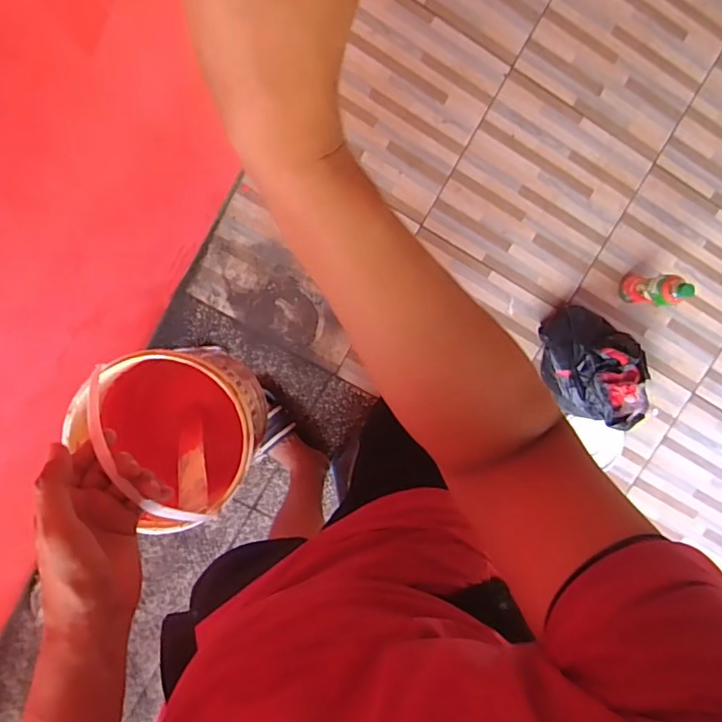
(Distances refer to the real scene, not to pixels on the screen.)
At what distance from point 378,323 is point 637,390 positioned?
119.4cm

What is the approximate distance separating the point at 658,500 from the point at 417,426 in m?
1.39

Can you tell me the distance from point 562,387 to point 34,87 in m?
1.20

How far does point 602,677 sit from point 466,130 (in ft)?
4.20

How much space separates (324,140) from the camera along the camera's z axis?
21.7cm

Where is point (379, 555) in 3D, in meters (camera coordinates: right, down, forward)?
(0.018, 0.190, 0.546)

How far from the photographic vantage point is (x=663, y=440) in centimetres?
143.8

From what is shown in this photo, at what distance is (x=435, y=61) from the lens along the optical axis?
1292 millimetres

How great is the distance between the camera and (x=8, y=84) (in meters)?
0.38

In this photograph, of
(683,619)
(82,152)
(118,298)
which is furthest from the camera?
(118,298)

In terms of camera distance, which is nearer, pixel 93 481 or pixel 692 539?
pixel 93 481

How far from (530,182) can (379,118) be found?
1.287 ft

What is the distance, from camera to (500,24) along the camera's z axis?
50.97 inches

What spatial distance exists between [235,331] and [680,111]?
1.20 m

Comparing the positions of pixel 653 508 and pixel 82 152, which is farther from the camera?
pixel 653 508

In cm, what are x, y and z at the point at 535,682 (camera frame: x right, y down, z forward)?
(8.2, 15.0, 26.1)

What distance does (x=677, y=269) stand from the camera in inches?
54.45

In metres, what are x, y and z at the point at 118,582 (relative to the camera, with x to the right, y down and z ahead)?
(-0.173, 0.159, 0.399)

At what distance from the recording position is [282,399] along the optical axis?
135.3 centimetres

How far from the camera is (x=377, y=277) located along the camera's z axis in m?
0.26

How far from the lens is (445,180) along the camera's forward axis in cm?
132.5

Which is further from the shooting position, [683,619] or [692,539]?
[692,539]

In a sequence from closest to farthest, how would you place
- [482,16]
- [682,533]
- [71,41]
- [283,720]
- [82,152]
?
[283,720]
[71,41]
[82,152]
[482,16]
[682,533]
